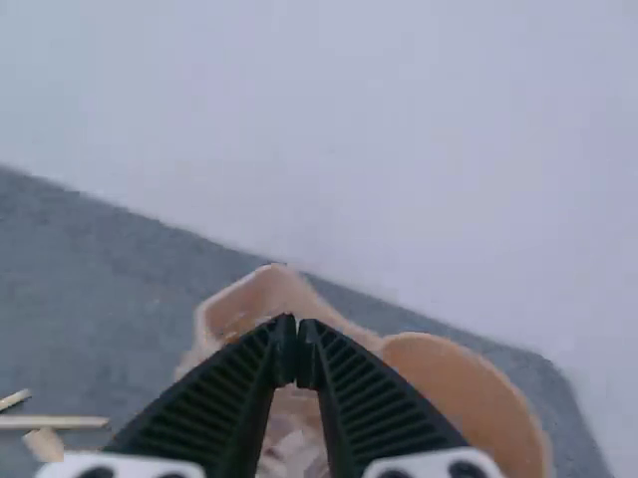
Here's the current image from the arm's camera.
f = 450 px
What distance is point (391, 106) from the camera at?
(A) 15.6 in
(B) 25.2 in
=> (A) 15.6 in
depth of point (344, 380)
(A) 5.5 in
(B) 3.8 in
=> (B) 3.8 in
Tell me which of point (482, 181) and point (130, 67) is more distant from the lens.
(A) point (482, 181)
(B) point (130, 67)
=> (A) point (482, 181)
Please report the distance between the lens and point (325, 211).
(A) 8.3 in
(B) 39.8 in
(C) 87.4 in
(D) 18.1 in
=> (D) 18.1 in
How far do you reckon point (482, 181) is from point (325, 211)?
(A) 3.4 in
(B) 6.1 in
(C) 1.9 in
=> (B) 6.1 in
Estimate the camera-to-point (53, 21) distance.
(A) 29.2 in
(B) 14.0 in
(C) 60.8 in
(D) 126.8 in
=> (B) 14.0 in
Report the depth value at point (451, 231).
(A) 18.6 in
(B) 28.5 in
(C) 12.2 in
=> (A) 18.6 in
